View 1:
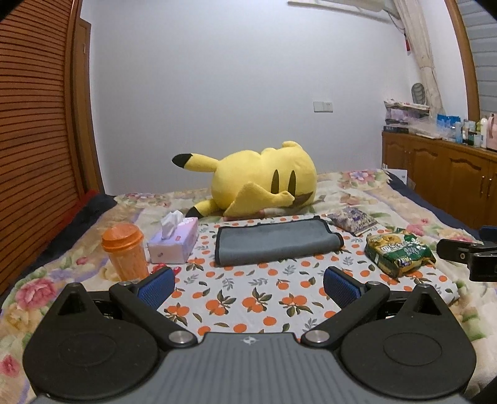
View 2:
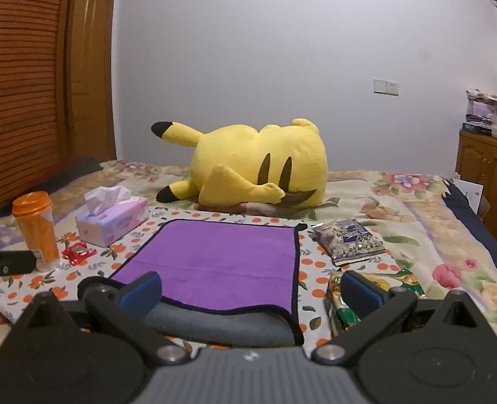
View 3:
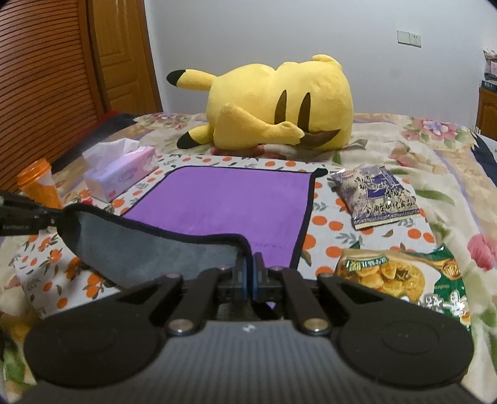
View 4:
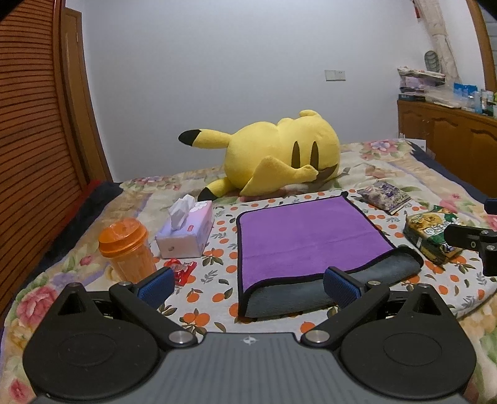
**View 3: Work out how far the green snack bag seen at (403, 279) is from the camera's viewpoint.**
0.161 m

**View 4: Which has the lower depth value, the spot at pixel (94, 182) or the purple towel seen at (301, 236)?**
The purple towel seen at (301, 236)

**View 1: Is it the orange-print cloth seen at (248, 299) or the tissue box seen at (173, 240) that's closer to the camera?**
The orange-print cloth

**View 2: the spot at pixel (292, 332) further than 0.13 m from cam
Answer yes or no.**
Yes

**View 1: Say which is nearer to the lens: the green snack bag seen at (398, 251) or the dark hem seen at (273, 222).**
The green snack bag

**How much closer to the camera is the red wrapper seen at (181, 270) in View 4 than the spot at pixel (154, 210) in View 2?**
0.279 m

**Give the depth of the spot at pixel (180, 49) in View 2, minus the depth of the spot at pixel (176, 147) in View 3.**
0.965 m

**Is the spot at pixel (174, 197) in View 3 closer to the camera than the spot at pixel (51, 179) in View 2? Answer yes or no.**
Yes

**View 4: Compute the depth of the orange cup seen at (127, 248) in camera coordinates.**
0.283 m

